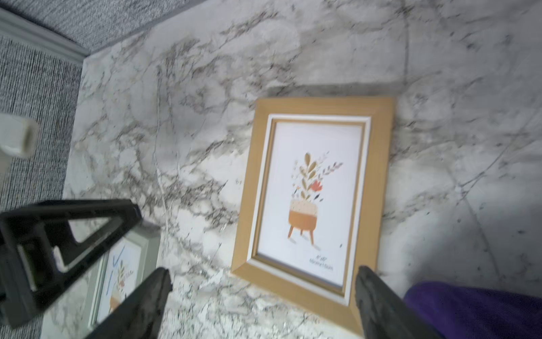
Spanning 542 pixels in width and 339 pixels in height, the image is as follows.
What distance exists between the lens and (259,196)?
0.257 m

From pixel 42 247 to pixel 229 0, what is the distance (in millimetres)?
355

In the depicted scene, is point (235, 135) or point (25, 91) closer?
point (235, 135)

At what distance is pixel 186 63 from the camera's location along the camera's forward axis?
365mm

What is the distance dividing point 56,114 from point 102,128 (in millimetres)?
170

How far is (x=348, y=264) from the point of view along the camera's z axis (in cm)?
21.3

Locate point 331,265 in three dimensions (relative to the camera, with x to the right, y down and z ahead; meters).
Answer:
(0.057, 0.084, 0.223)

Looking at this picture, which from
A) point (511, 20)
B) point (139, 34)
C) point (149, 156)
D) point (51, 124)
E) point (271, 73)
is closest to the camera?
point (511, 20)

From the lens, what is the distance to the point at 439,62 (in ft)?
0.655

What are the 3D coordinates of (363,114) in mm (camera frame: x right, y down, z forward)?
(85, -48, 212)

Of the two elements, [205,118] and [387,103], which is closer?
[387,103]

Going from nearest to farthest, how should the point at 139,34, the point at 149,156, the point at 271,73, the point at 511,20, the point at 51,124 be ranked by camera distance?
the point at 511,20
the point at 271,73
the point at 149,156
the point at 139,34
the point at 51,124

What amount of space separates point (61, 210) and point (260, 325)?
21.4 cm

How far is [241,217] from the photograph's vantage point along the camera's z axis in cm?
26.2

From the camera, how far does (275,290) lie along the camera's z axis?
0.239 m

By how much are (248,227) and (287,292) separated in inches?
2.83

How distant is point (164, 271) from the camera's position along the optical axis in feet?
0.298

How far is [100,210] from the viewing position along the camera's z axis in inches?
6.86

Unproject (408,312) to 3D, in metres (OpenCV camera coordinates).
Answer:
(0.042, 0.040, 0.073)

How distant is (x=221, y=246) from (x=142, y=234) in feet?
0.496

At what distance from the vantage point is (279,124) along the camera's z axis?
0.849ft

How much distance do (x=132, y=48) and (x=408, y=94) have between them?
1.697 ft
